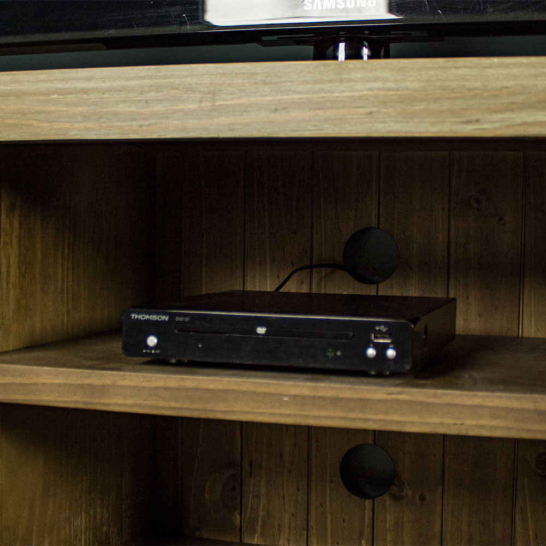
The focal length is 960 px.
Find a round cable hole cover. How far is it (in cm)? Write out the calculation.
Pixel: (371, 255)
Opposite edges: (356, 231), (385, 280)
Size in the image = √((385 − 356)² + (280 − 231)²) = 57 px
Real size ≈ 5.7 cm
Depth = focal length × real size / size in the image = 960 × 5.7 / 57 = 96.0 cm
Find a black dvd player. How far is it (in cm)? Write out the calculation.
Pixel: (294, 331)
Opposite edges: (125, 328), (452, 331)
Size in the image = √((452 − 125)² + (331 − 328)²) = 327 px
Real size ≈ 25.1 cm
Depth = focal length × real size / size in the image = 960 × 25.1 / 327 = 73.7 cm
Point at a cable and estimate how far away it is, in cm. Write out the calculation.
Pixel: (310, 267)
Opposite edges: (273, 290), (344, 265)
Size in the image = √((344 − 273)² + (290 − 265)²) = 75 px
Real size ≈ 7.5 cm
Depth = focal length × real size / size in the image = 960 × 7.5 / 75 = 96.0 cm
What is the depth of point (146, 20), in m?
0.80
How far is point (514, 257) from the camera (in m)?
0.94
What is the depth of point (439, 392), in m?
0.69
